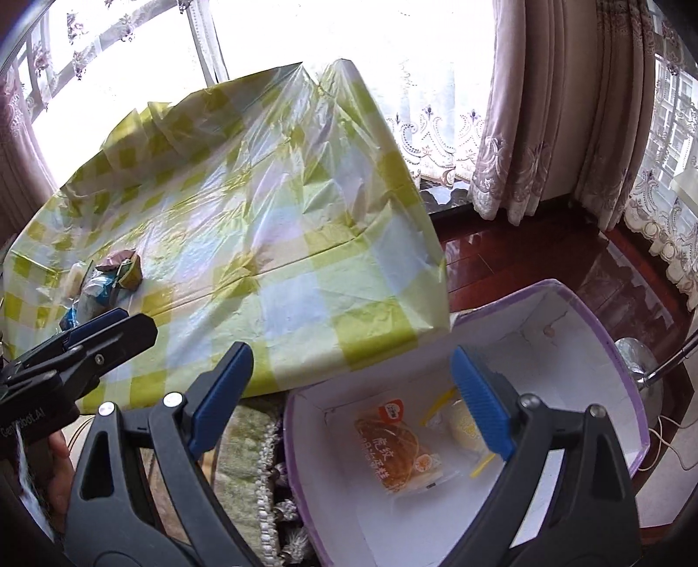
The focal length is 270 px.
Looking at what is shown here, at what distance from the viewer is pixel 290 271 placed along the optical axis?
25.7 centimetres

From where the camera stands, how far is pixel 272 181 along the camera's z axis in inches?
14.14

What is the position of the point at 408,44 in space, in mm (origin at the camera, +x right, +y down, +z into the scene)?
(181, -734, 616)

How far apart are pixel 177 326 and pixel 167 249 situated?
15.0 cm

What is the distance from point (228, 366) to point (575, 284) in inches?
53.21

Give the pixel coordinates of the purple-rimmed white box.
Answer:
[611, 349]

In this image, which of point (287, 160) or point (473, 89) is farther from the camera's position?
point (473, 89)

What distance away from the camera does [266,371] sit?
19.1 cm

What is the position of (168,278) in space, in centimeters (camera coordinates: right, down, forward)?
(-23.2, 0.8, 28.0)

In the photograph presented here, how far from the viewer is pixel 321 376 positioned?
0.193 metres

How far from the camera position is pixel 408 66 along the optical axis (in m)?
0.674

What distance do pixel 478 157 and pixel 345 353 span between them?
102.4cm

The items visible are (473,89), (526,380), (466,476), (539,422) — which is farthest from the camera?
(473,89)

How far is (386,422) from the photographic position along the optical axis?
0.766 feet

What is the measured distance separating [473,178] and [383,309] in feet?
3.291

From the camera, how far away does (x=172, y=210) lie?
39.6 centimetres

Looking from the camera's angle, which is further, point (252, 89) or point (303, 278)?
point (252, 89)

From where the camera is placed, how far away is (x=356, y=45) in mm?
610
